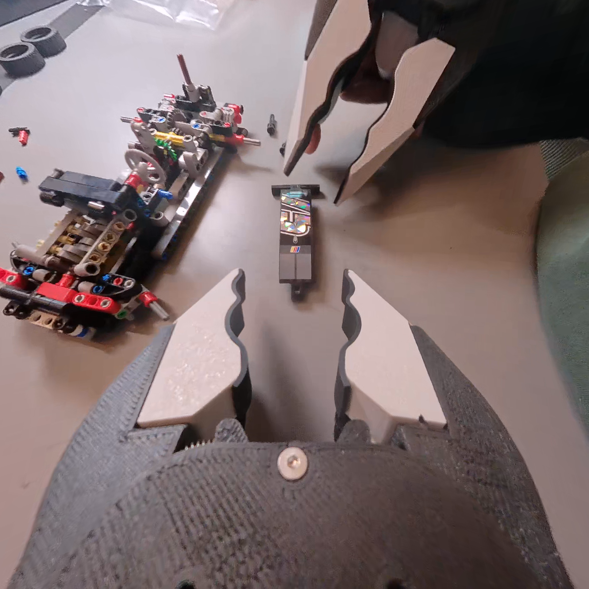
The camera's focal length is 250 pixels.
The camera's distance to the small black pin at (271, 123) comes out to 239 mm.
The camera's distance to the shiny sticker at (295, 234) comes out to 174 mm.
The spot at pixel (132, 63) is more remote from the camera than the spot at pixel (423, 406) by 232 mm.
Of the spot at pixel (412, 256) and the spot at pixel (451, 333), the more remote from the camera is the spot at pixel (412, 256).
